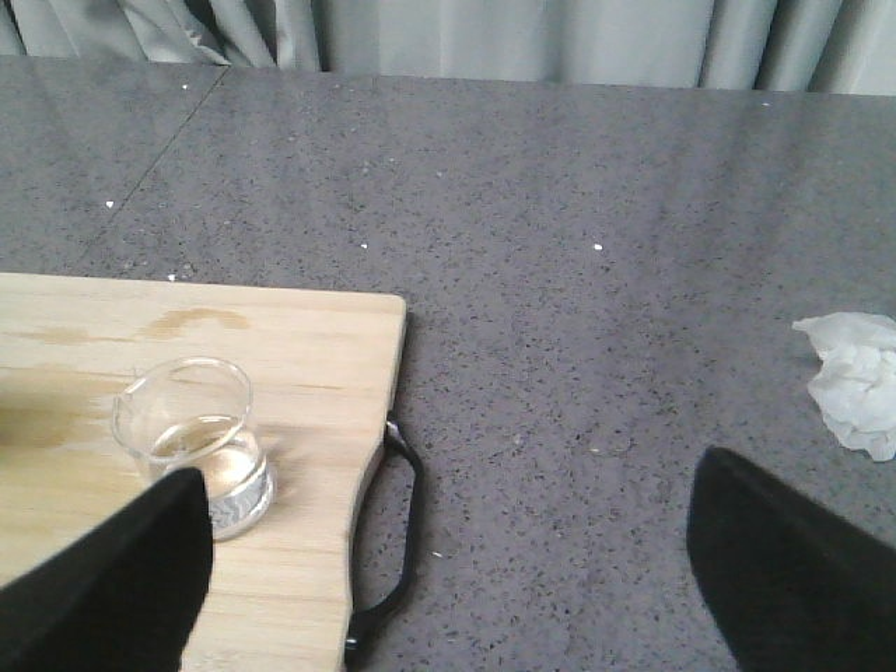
Pretend the robot grabs the black handle near (366, 622) and brings it to the tissue near (854, 385). Does the gripper carry it left or right in the frame?
a. right
b. left
a.
In the image, should the tissue near (854, 385) move up or down to reach the black handle near (366, 622)?
a. down
b. up
a.
